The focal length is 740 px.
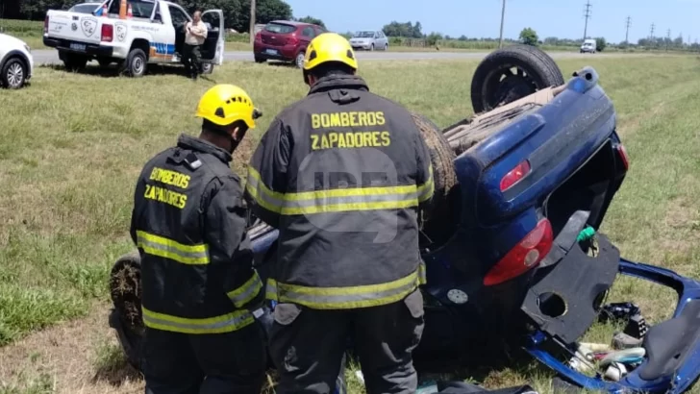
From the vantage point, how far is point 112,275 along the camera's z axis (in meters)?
3.96

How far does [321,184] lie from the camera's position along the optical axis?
2.71 m

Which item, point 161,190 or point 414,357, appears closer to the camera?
point 161,190

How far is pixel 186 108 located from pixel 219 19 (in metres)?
5.29

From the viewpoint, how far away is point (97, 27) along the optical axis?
14.4 m

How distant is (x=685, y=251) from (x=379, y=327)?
14.5 ft

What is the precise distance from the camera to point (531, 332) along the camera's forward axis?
12.0 ft

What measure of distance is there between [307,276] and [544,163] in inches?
54.3

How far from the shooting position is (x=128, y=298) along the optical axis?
156 inches

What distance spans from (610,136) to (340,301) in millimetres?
2089

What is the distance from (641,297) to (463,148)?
2.10m

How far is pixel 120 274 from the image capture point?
12.9ft

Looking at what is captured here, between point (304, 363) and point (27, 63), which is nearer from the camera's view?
point (304, 363)

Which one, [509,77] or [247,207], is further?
[509,77]

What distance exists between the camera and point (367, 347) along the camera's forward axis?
2.89m

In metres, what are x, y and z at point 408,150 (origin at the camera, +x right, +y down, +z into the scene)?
(0.22, -0.18, 2.84)

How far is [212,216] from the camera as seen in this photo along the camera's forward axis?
3010 mm

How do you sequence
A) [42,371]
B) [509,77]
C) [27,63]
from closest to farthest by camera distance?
[42,371] → [509,77] → [27,63]

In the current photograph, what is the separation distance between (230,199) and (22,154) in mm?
6371

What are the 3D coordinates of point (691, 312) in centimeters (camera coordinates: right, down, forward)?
(183, 62, 395)

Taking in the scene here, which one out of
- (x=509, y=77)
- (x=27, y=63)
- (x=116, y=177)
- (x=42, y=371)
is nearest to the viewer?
(x=42, y=371)

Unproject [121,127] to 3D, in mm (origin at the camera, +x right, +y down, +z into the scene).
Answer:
(-3216, -982, 10391)

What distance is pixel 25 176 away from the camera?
7777 mm
